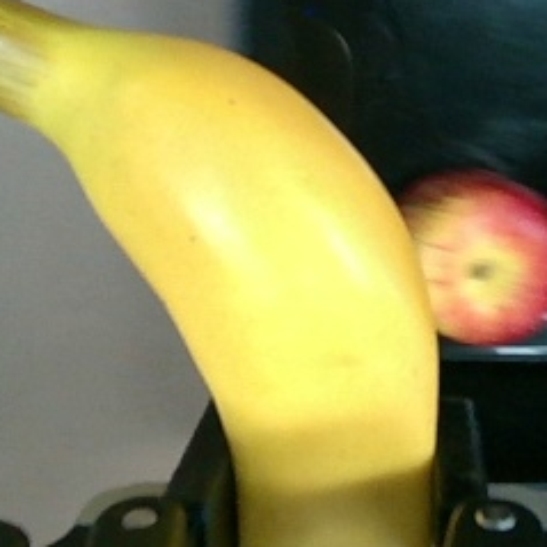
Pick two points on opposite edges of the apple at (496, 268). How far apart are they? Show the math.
Physical size: about 7.5 cm
Endpoints: (466, 169), (519, 342)
Size in the image = sqrt((519 - 466)^2 + (342 - 169)^2) = 181 px
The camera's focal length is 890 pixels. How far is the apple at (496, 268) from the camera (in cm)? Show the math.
Depth = focal length * physical size / size in the image = 890 * 7.5 / 181 = 36.9 cm
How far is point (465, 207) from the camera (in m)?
0.36
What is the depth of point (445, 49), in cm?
39.4
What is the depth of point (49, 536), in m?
0.42
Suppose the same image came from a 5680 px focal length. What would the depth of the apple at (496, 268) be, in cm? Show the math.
Depth = focal length * physical size / size in the image = 5680 * 7.5 / 181 = 235.4 cm
